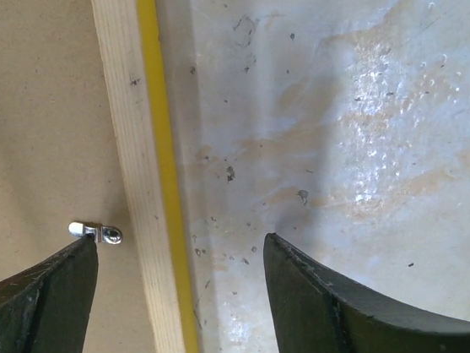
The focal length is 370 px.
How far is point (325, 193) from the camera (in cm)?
14.1
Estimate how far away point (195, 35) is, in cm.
12.7
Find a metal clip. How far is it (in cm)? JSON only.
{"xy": [111, 236], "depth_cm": 16.5}
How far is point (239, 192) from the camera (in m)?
0.148
